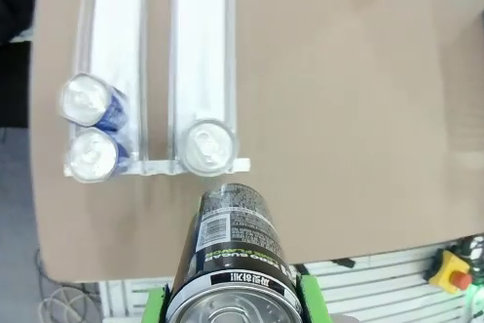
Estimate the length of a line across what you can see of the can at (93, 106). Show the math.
Real size ≈ 4.7 cm
Endpoints: (84, 126), (106, 82)
Size in pixels = √((106 - 84)² + (126 - 82)²) = 49 px
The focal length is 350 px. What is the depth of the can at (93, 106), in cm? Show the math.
Depth = focal length · real size / size in pixels = 350 · 4.7 / 49 = 33.6 cm
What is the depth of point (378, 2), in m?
0.47
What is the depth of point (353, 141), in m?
0.49
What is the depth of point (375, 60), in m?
0.48
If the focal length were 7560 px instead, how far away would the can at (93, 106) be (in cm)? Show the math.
Depth = focal length · real size / size in pixels = 7560 · 4.7 / 49 = 725.1 cm
